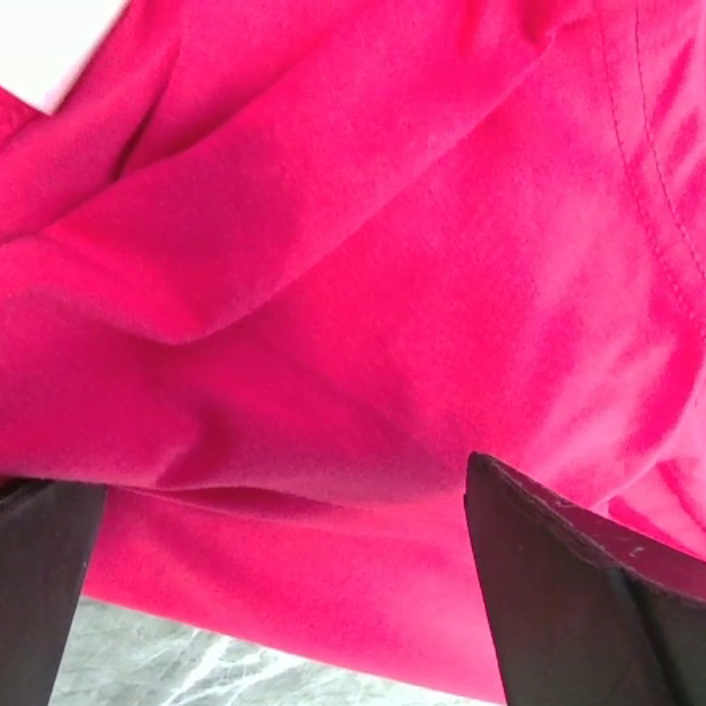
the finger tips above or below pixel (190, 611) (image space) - above
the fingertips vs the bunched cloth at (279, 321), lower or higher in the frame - lower
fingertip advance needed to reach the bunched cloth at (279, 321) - 2.0 cm
